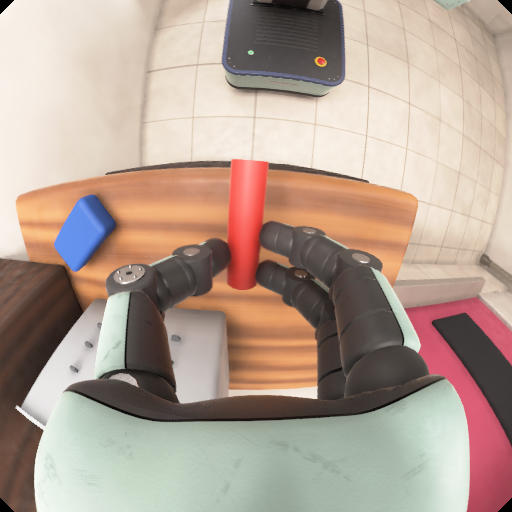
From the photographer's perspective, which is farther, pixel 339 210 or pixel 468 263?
pixel 468 263

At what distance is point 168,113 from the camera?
830 mm

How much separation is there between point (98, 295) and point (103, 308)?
35 millimetres

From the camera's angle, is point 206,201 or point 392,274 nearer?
point 206,201

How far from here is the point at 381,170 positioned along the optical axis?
3.233 feet

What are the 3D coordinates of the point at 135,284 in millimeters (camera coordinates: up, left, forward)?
(-13, 53, 83)

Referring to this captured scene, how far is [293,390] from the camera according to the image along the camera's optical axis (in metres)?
0.513

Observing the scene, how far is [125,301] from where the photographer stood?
0.237 ft

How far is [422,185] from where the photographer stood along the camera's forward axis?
101.4 cm

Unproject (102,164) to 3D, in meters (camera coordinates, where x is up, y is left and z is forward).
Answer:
(0.349, 0.585, 0.608)

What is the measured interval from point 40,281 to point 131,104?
0.931 meters

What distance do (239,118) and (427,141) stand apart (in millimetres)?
1157

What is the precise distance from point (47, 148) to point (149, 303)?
0.660 meters

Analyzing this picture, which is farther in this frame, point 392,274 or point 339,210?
point 392,274

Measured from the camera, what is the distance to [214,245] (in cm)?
13.6

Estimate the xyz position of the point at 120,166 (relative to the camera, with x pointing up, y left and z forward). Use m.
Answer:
(0.390, 0.591, 0.738)

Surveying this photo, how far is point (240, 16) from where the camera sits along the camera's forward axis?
1.457 ft

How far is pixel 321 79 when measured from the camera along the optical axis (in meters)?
0.586

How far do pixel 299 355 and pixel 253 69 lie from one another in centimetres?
89.4

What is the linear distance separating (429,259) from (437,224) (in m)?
0.285

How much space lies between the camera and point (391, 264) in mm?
260

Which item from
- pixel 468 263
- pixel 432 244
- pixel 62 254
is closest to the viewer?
pixel 62 254

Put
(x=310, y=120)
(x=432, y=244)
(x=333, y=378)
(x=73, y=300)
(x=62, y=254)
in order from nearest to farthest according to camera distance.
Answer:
(x=333, y=378), (x=62, y=254), (x=73, y=300), (x=310, y=120), (x=432, y=244)
